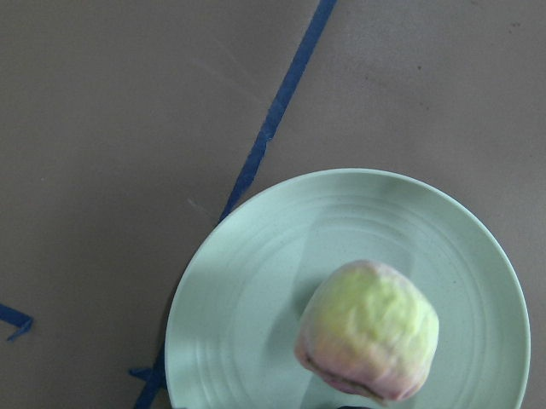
Query: what depth is point column 533, row 173 at
Options: 772 mm | 280 mm | 393 mm | 551 mm
Result: 280 mm
Query: the depth at point column 246, row 13?
Options: 269 mm | 592 mm
Result: 269 mm
Query: Any idea how far point column 234, row 108 is from point column 246, row 13?
Options: 66 mm | 110 mm | 39 mm | 184 mm
Result: 66 mm
Query: Tell me the distance from the camera to point column 213, row 347.
Options: 256 mm | 135 mm
Result: 256 mm
Query: What's the depth of point column 295, row 244 in this frame?
Options: 126 mm | 262 mm
Result: 262 mm
